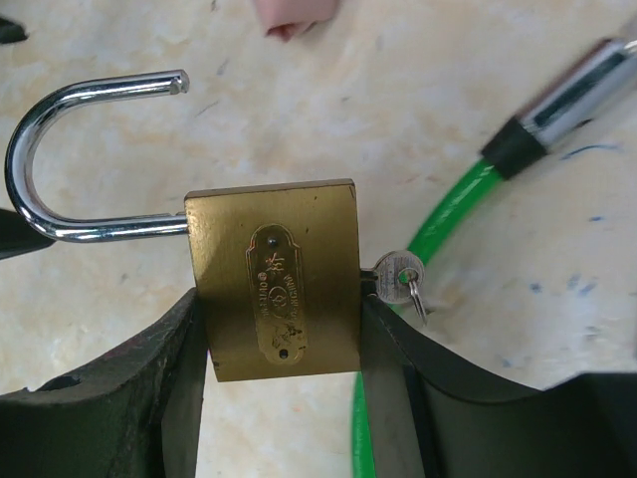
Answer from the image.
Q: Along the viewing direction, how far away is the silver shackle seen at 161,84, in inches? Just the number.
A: 5.3
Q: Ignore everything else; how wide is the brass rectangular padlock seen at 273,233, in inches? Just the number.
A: 2.0
